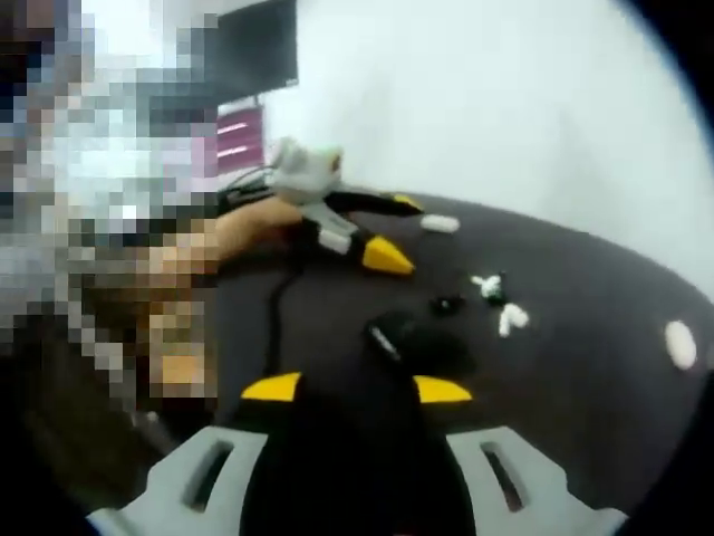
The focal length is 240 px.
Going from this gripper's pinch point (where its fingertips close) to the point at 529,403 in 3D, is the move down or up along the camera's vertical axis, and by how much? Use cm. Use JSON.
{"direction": "down", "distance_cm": 2.0}

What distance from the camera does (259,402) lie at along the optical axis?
0.067 meters

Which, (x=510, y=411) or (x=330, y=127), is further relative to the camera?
(x=330, y=127)

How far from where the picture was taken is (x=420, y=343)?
150 millimetres

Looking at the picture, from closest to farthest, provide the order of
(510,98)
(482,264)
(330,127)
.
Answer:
(482,264), (510,98), (330,127)

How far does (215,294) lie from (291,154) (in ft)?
0.577

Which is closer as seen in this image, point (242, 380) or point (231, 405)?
point (231, 405)

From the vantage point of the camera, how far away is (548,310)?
15.9 cm

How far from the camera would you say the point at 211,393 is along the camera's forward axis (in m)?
0.096

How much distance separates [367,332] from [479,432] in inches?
4.74

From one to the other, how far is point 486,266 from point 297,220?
0.229m

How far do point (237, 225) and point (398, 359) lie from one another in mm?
240

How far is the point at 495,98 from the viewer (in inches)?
16.20

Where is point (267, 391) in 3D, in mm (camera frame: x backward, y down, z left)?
(-74, 44, 33)

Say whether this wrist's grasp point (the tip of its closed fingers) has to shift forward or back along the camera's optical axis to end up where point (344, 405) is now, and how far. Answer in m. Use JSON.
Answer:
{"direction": "back", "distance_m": 0.036}

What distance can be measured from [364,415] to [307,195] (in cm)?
23.2

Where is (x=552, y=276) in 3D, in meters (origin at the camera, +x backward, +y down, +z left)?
(-0.210, 0.007, -0.234)

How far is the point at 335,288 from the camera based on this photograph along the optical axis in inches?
8.94

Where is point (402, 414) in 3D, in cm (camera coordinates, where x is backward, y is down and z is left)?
(-8.4, 6.0, -1.9)

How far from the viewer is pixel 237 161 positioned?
634mm

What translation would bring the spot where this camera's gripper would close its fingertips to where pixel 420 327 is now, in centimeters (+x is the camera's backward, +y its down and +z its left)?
(-3.9, -1.3, -3.5)

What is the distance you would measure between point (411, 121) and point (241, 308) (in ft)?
2.532

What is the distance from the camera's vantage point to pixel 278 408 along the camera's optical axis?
64 mm

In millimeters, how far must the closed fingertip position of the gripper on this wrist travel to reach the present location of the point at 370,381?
12

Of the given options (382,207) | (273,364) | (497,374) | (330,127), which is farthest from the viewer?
(330,127)

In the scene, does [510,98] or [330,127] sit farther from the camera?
[330,127]

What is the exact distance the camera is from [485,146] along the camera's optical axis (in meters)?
0.507
